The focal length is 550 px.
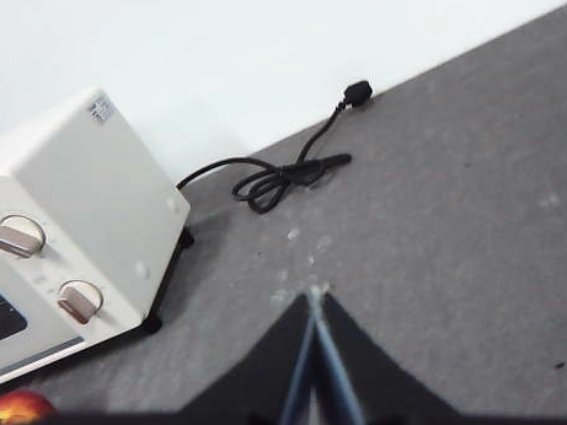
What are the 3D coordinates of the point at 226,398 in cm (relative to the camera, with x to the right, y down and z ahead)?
(-0.8, 2.7, 8.3)

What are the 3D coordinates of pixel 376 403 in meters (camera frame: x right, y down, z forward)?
(0.014, 0.028, 0.081)

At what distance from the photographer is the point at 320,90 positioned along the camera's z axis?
76.0 centimetres

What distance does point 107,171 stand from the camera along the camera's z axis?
54.9 cm

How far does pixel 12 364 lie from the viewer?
1.814 ft

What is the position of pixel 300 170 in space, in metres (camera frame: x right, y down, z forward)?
(0.020, -0.049, 0.633)

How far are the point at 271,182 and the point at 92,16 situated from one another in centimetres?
32.7

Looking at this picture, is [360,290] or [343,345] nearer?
[343,345]

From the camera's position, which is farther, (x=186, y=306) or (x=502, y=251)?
(x=186, y=306)

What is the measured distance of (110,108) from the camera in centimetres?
59.8

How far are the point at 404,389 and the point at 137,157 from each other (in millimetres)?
557

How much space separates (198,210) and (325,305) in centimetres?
62.2

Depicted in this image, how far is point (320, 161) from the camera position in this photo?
632mm

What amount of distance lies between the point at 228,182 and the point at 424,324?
1.458 ft

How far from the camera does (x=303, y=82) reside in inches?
29.76

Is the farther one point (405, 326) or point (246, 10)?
point (246, 10)

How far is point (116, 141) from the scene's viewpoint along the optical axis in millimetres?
584

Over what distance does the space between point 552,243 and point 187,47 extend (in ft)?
1.771

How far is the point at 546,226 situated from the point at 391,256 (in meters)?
0.121

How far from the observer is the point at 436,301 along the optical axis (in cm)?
38.3

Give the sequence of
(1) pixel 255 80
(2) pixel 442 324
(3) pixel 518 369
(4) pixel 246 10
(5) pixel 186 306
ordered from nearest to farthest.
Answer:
(3) pixel 518 369 → (2) pixel 442 324 → (5) pixel 186 306 → (4) pixel 246 10 → (1) pixel 255 80

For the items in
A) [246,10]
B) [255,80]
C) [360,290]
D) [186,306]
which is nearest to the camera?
[360,290]

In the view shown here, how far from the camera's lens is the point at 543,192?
0.415 m
